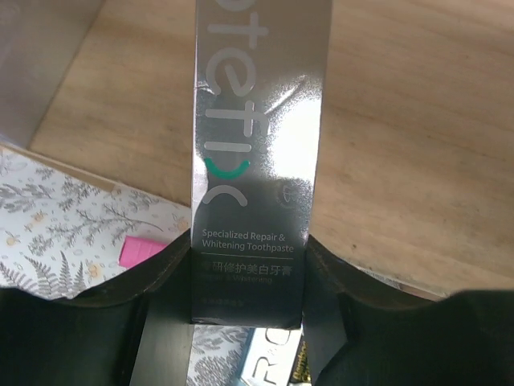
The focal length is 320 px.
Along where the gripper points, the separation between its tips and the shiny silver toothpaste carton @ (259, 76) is 1.6cm.
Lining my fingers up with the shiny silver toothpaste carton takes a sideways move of 0.4cm right.
